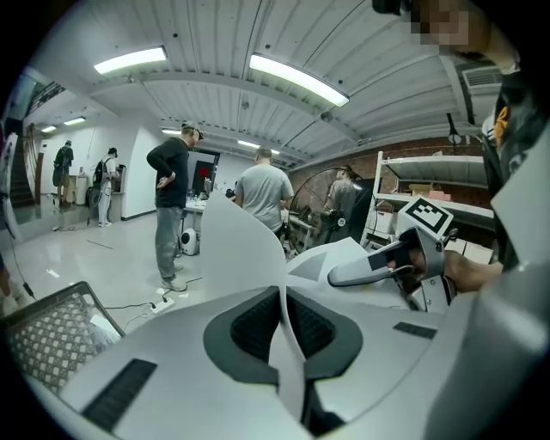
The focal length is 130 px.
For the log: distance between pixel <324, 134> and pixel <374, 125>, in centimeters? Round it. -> The distance is about 117 cm.
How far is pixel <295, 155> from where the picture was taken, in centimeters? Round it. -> Close to 395 cm.
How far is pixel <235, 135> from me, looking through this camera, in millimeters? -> I'd estimate 3315 mm.
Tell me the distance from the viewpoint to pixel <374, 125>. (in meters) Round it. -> 1.73 m from the camera.
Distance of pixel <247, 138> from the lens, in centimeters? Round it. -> It's roughly 343 cm from the lens.
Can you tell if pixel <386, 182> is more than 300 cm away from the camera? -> No
